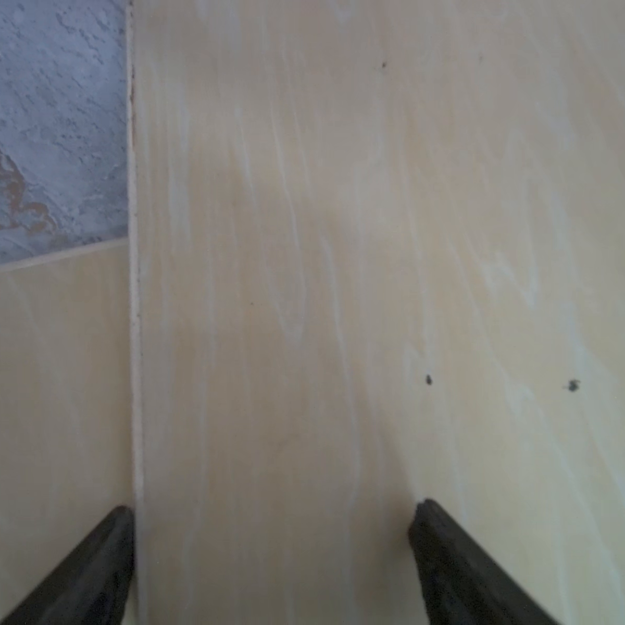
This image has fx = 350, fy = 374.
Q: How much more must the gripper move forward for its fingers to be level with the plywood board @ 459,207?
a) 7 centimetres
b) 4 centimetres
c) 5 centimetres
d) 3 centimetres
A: c)
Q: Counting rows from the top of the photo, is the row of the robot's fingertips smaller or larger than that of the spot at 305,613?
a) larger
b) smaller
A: b)
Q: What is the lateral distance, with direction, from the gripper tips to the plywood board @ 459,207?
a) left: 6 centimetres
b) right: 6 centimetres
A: b)
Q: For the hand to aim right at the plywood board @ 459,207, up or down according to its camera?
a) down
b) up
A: b)
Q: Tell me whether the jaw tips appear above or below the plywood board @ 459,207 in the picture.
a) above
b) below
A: b)
